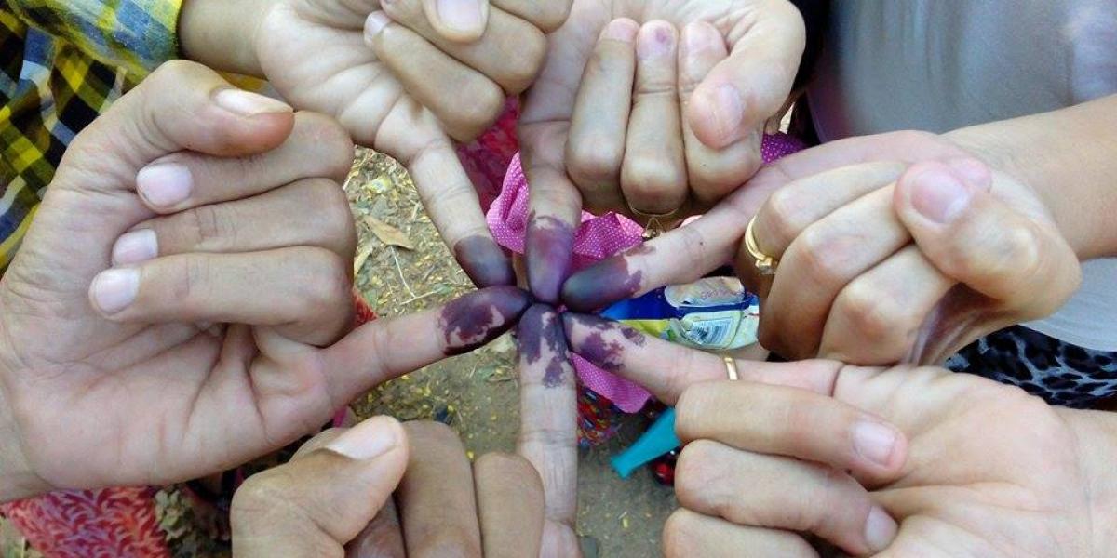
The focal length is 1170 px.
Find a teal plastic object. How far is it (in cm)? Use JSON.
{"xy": [648, 445], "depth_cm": 67.3}
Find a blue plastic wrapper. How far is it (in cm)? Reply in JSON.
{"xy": [694, 313], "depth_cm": 57.0}
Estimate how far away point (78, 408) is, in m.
0.439
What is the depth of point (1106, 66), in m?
0.474
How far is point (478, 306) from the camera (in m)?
0.458
